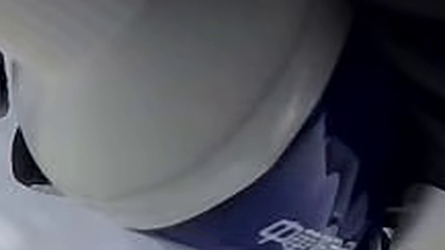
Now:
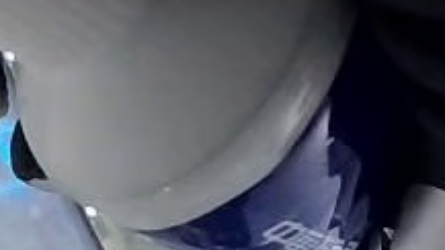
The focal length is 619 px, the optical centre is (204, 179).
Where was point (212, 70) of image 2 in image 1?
moved
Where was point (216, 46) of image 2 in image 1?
moved
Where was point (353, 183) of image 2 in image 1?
on the gripper
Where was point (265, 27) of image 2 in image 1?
on the gripper
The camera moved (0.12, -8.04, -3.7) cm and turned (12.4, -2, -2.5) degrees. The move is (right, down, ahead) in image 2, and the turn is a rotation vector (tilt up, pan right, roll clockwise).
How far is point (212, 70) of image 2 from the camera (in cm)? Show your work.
Match in image 1: it moved, so can't triangulate
Depth by eye ≈ 7.4 cm
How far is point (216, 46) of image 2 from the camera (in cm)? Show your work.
Match in image 1: it moved, so can't triangulate
Depth by eye ≈ 7.3 cm
